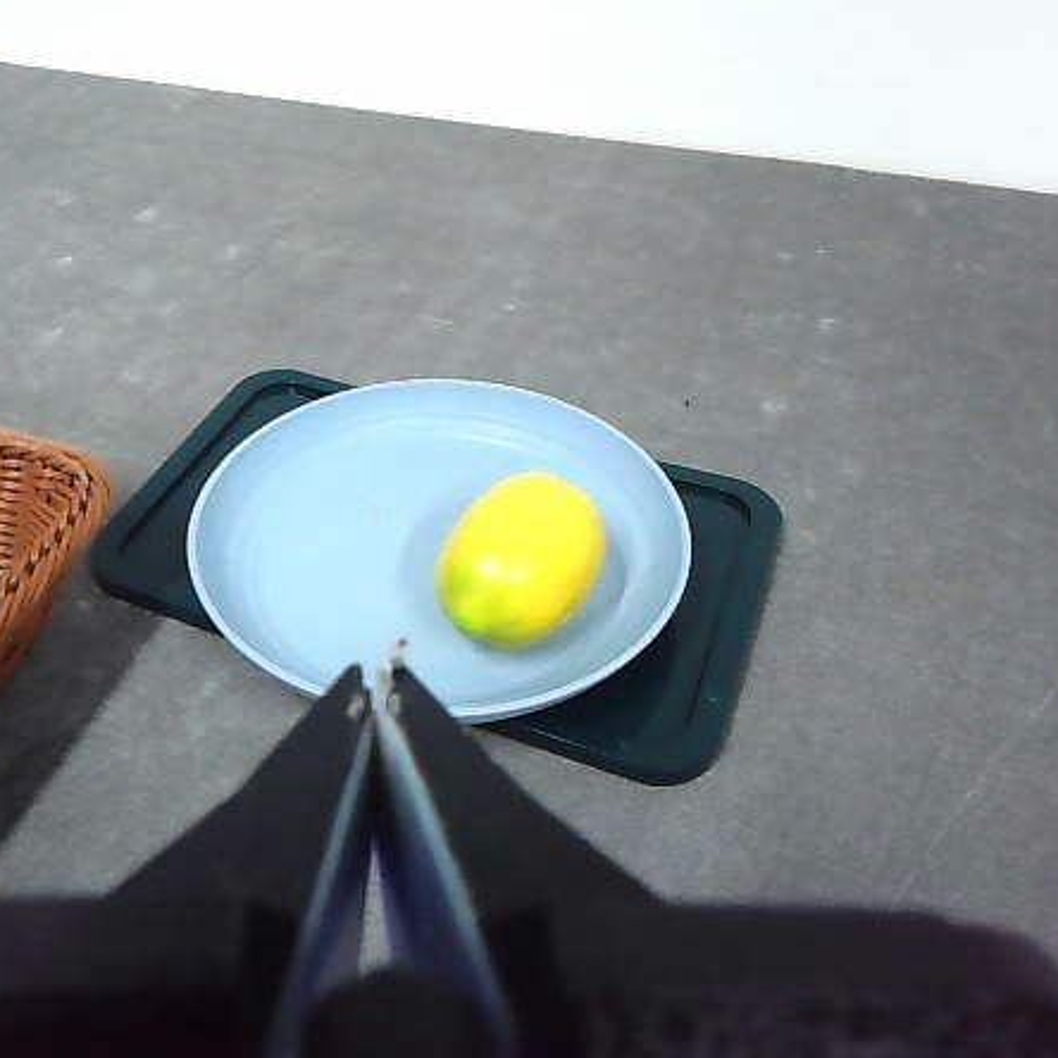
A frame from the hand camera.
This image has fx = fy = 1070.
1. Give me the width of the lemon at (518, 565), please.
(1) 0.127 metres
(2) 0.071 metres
2
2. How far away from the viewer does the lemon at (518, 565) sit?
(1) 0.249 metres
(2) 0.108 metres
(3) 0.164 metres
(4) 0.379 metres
4
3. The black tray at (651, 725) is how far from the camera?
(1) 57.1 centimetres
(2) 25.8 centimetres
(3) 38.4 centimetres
3
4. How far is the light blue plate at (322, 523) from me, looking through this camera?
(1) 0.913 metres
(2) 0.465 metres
2
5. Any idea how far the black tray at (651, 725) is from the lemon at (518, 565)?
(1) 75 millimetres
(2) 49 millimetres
1
